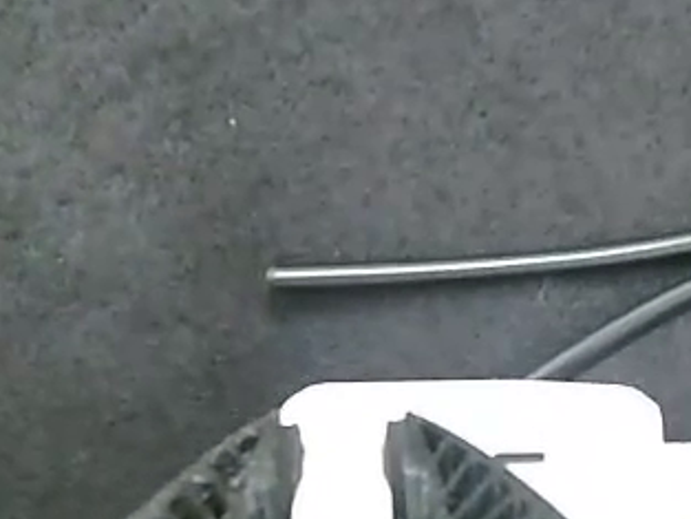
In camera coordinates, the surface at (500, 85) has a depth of 13.2 cm.
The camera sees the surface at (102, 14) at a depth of 13.3 cm.
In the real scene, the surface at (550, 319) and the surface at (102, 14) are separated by 7.0 cm, point to point.
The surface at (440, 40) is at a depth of 13.2 cm.
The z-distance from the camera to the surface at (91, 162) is 13.3 cm.
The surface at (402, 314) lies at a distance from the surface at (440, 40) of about 3.6 cm.
